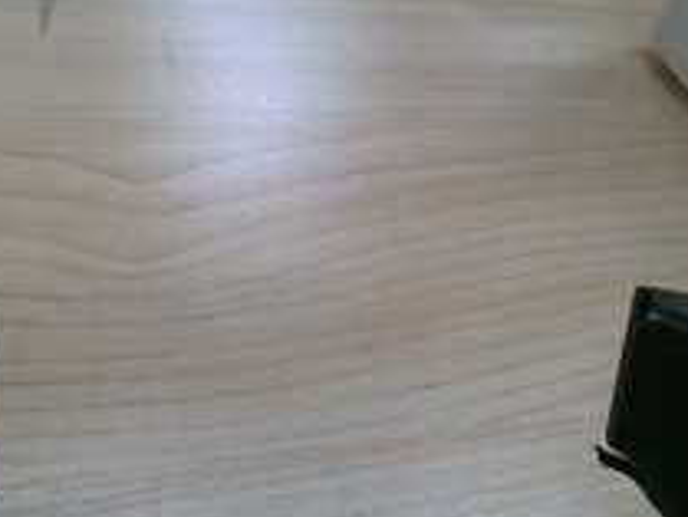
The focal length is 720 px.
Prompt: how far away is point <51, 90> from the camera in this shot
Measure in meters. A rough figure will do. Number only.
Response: 0.18

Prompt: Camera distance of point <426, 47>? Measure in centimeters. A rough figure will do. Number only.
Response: 23

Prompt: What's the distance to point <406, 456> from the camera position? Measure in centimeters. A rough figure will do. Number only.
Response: 13

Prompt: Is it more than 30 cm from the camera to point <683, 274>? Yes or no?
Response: no

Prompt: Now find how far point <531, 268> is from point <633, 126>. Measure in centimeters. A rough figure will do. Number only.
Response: 8

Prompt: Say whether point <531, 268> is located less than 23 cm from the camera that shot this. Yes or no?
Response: yes

